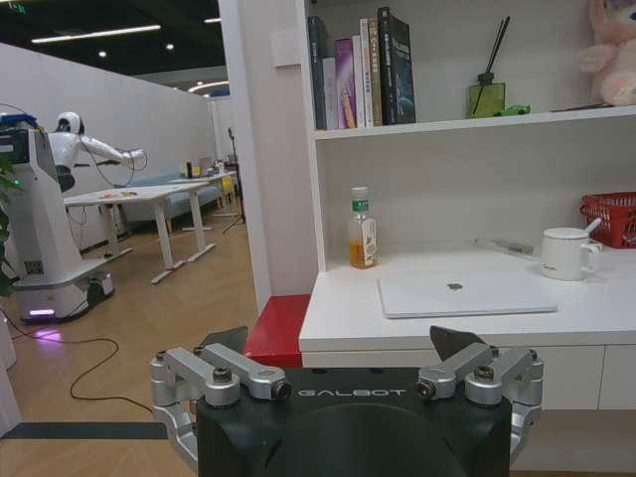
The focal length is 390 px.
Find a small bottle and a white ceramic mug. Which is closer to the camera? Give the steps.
Small bottle: pixel (363, 247), depth ≈ 94.8 cm
White ceramic mug: pixel (568, 253), depth ≈ 78.1 cm
Comparison: 78.1 < 94.8
Closer to the camera: white ceramic mug
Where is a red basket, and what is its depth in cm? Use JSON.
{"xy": [614, 208], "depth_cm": 90.4}
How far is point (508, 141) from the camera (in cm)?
106.3
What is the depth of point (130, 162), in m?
2.745
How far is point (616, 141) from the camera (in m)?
1.037
